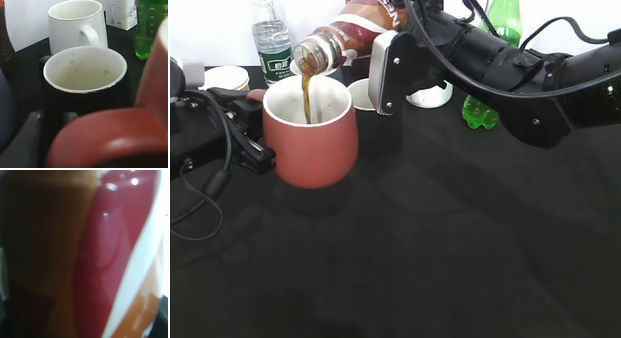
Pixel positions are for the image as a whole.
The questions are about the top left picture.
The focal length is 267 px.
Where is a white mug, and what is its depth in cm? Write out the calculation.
Position in the image: (76, 24)
Edge pixels: (48, 28), (104, 22)
Apparent size = sqrt((104 - 48)^2 + (28 - 22)^2) = 56 px
Real size: about 8.0 cm
Depth = focal length * real size / apparent size = 267 * 8.0 / 56 = 38.1 cm
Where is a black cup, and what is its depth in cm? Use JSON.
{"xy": [86, 80], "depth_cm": 29.8}
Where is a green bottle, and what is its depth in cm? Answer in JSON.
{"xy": [153, 14], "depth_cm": 35.7}
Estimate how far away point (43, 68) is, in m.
0.296
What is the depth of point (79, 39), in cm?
36.7
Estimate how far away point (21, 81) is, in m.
0.389
